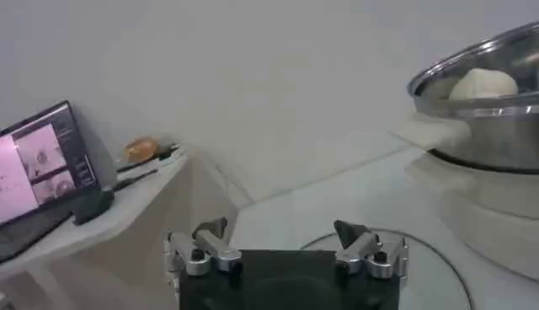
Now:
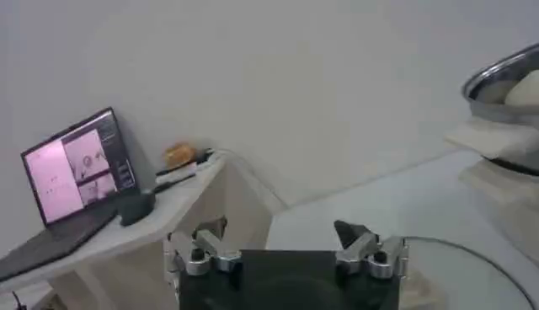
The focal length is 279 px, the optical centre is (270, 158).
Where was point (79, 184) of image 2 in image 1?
[33, 183]
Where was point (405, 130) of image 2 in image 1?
[366, 126]
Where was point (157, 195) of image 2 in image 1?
[116, 193]
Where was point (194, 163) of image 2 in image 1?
[156, 159]
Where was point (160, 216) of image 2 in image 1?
[116, 213]
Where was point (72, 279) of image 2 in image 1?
[25, 279]
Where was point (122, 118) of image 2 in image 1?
[80, 112]
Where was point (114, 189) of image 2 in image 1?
[72, 187]
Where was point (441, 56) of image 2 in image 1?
[398, 53]
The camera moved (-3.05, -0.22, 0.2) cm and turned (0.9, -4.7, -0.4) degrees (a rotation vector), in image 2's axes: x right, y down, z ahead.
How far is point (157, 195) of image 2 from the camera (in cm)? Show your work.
In image 1: (116, 193)
Lens distortion: small
With the camera's turn undone = (116, 193) rotated by (-0.9, 4.7, 0.4) degrees = (144, 195)
Shift in x = 144 - 157 = -13 px
Pixels from centre = 144 - 270 = -126 px
Depth = (focal length × move right - pixels from centre × move ahead) / shift = (279 × (-3.05) - (-126) × 0.2) / (-13) = (-850.95 - (-25.2)) / (-13) = -825.75 / (-13) = 63.5 cm
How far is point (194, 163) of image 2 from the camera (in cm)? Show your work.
In image 1: (156, 159)
Lens distortion: small
With the camera's turn undone = (156, 159) rotated by (-0.9, 4.7, 0.4) degrees = (182, 163)
Shift in x = 182 - 194 = -12 px
Pixels from centre = 182 - 270 = -88 px
Depth = (focal length × move right - pixels from centre × move ahead) / shift = (279 × (-3.05) - (-88) × 0.2) / (-12) = (-850.95 - (-17.6)) / (-12) = -833.35 / (-12) = 69.4 cm
